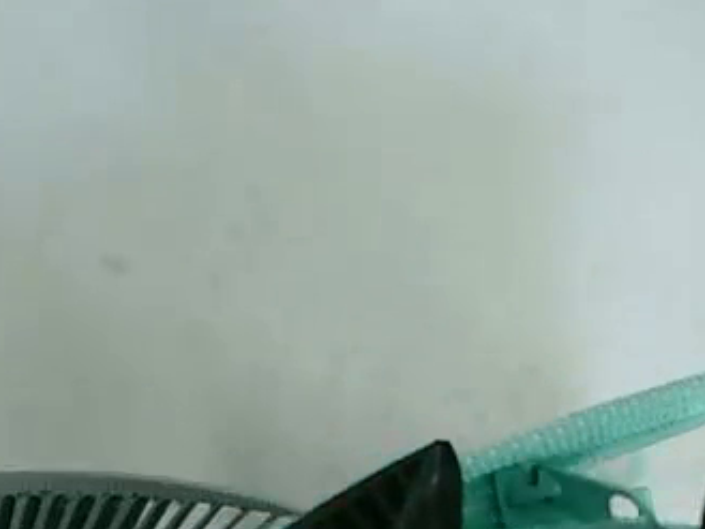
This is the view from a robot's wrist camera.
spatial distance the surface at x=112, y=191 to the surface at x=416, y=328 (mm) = 118
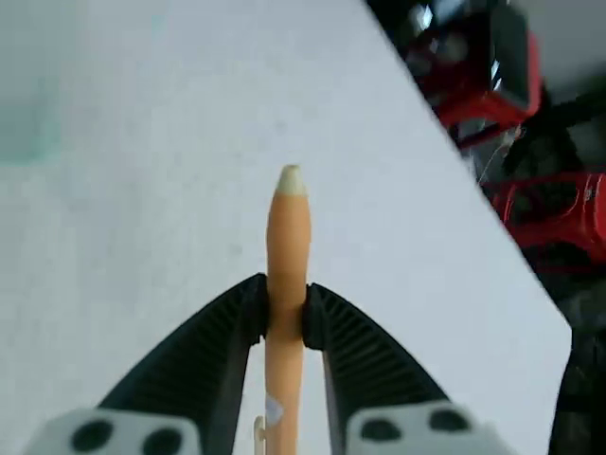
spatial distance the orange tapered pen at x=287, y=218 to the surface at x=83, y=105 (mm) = 198
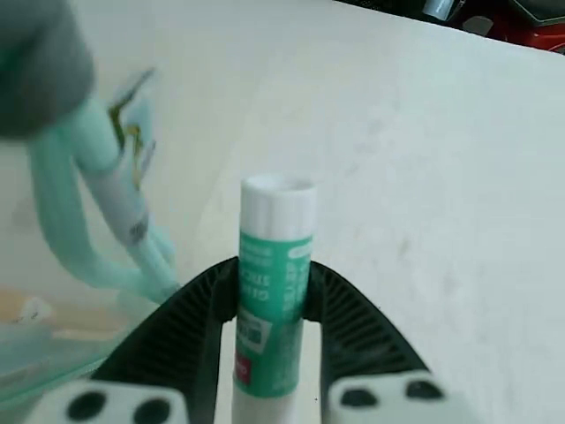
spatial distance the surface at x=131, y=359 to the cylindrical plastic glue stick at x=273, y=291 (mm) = 46
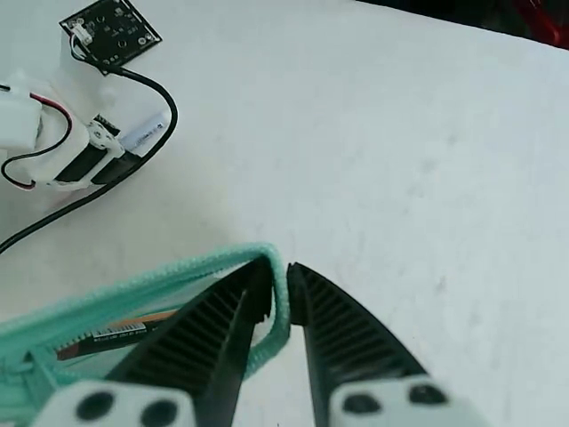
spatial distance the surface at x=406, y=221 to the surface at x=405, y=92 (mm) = 101
